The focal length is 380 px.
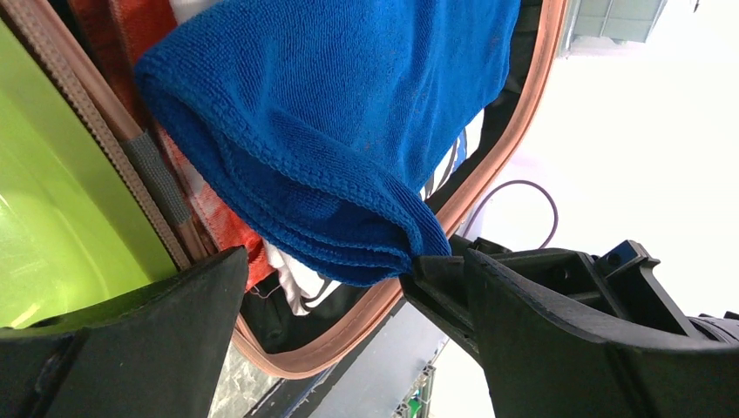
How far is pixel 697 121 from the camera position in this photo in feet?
1.84

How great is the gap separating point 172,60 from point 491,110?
0.38m

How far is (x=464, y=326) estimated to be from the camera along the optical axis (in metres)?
0.15

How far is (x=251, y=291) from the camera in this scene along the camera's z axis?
0.22 meters

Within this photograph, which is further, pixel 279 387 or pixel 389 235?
pixel 279 387

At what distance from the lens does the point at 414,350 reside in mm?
804

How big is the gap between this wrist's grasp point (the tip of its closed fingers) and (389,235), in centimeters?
1.6

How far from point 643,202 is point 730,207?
11.4 cm

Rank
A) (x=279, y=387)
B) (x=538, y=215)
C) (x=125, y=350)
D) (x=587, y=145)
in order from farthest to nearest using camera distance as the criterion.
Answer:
(x=538, y=215)
(x=587, y=145)
(x=279, y=387)
(x=125, y=350)

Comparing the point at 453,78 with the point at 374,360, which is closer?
the point at 453,78

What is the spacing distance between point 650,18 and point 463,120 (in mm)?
264

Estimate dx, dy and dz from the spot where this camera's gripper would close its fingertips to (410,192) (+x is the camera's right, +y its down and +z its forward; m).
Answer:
(0.023, -0.025, 0.003)

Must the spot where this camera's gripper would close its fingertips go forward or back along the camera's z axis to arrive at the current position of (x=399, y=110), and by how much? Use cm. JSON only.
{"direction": "forward", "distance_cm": 4.9}

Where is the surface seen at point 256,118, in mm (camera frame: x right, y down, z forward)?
(-33, -27, 111)

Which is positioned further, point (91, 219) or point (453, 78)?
point (453, 78)

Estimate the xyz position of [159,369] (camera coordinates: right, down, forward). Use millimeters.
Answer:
(-49, 38, 88)

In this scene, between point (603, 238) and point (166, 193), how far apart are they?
2.807 feet

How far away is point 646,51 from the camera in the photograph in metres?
0.42

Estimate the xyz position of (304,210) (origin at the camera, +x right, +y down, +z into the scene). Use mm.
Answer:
(-23, 0, 138)

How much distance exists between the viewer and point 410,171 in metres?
0.24

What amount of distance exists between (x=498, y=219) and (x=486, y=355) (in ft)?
2.74

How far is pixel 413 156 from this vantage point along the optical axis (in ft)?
0.77

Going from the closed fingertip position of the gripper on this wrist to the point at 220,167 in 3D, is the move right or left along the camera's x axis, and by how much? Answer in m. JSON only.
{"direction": "left", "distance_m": 0.040}

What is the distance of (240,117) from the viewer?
4.07 inches

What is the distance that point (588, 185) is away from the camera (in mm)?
724

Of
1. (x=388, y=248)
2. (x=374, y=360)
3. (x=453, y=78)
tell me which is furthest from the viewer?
(x=374, y=360)
